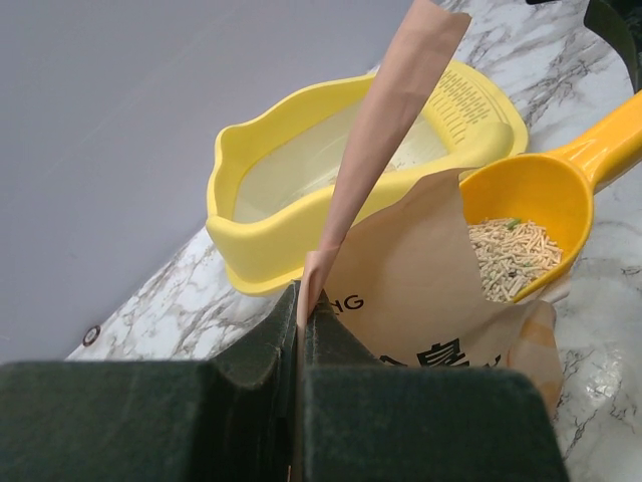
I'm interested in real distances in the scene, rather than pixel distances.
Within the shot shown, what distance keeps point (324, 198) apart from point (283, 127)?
247 mm

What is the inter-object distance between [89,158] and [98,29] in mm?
183

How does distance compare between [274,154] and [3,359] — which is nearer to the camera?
[274,154]

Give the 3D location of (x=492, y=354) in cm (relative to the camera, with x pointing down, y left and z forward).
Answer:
(5.0, -7.7, 17.8)

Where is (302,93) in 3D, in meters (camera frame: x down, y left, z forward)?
(-0.204, 0.028, 0.526)

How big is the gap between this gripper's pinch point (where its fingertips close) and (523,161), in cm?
11.7

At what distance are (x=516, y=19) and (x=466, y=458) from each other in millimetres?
777

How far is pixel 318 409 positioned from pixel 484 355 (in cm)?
16.5

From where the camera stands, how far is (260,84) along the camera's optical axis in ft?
2.270

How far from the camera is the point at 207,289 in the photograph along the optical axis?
0.615m

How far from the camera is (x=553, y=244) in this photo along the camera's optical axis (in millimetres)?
184

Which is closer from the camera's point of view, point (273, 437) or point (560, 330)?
point (273, 437)

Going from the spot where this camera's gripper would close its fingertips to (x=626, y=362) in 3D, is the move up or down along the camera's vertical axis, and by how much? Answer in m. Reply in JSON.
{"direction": "down", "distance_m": 0.069}

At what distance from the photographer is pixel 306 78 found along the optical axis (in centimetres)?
73.3

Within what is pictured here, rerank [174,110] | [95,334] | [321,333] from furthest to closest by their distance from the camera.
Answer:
[95,334]
[174,110]
[321,333]

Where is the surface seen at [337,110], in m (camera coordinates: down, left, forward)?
(-0.193, -0.020, 0.562)

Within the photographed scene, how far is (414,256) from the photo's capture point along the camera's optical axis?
5.70 inches

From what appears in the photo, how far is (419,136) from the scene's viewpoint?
0.488 metres

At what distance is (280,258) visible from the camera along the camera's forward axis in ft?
1.317

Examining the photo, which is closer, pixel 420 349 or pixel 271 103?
pixel 420 349

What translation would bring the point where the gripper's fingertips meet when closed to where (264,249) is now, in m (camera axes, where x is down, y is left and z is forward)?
(-0.015, 0.053, 0.246)

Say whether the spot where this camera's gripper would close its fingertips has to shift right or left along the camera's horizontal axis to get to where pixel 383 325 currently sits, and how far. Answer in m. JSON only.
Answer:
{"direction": "right", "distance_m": 0.030}

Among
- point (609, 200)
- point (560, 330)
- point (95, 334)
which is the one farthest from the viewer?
point (95, 334)

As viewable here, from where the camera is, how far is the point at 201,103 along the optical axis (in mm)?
655

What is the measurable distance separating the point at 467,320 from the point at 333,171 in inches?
19.18

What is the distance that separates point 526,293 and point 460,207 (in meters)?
0.059

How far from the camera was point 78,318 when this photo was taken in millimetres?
700
